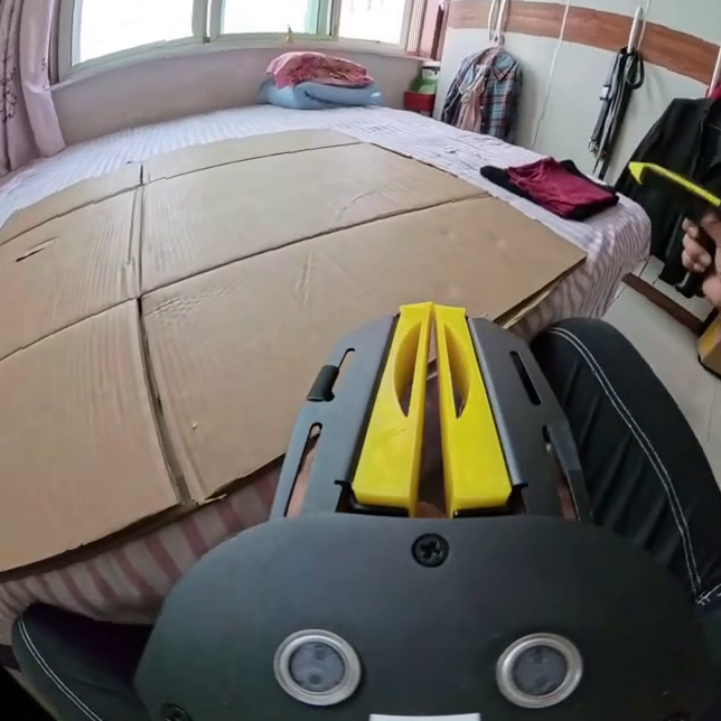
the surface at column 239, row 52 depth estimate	1.552 m
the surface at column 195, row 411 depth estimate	0.289 m
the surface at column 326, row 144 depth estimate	0.928 m
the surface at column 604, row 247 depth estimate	0.587 m
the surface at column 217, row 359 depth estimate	0.320 m
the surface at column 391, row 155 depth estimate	0.865 m
